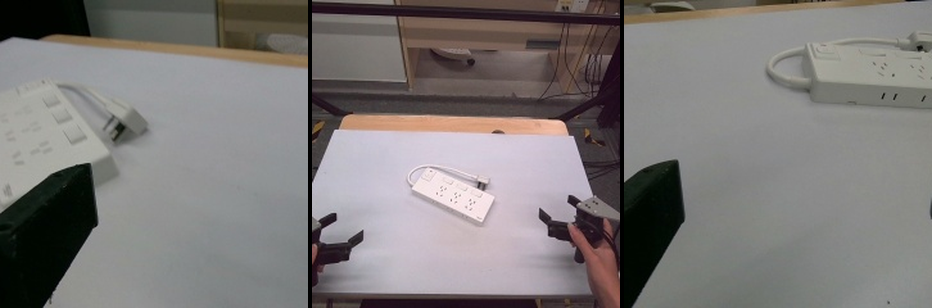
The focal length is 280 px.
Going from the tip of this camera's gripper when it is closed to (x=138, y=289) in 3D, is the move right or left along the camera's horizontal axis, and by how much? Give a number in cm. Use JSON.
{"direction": "left", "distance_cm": 3.6}

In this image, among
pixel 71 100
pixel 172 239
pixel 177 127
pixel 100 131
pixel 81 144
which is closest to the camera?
pixel 172 239

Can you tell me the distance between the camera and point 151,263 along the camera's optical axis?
7.04 inches

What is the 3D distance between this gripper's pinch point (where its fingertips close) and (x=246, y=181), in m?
0.116

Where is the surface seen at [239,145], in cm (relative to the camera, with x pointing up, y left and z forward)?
(0.8, -7.9, 25.1)

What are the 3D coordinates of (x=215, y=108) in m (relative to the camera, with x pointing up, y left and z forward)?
(0.051, -0.069, 0.309)

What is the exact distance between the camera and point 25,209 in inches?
2.90

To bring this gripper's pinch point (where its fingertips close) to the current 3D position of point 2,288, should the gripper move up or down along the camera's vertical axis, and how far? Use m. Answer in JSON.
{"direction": "down", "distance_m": 0.023}

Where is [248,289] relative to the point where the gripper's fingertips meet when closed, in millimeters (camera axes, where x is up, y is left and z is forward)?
(-71, -26, 42)

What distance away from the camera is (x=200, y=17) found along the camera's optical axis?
144.1 centimetres

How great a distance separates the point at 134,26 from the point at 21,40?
3.678 ft

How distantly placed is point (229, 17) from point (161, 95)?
1275 millimetres

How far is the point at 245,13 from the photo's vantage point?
4.417 feet

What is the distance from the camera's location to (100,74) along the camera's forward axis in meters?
0.441

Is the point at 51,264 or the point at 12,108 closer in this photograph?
the point at 51,264

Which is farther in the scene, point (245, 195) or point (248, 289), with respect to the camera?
point (245, 195)

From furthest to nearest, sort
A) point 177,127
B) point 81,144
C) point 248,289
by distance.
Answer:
1. point 177,127
2. point 81,144
3. point 248,289

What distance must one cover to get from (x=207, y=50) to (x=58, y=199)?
482 millimetres

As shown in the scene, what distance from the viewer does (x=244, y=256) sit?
0.168 m

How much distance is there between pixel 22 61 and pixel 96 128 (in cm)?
31.7

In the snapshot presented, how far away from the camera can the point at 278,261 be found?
159 millimetres

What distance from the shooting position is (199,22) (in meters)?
1.462

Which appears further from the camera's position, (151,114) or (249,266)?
(151,114)

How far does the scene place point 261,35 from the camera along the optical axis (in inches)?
75.07

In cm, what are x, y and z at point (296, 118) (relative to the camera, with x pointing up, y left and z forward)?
(3.6, -14.5, 26.5)

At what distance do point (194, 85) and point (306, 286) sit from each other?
10.80 inches

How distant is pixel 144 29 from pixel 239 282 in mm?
1681
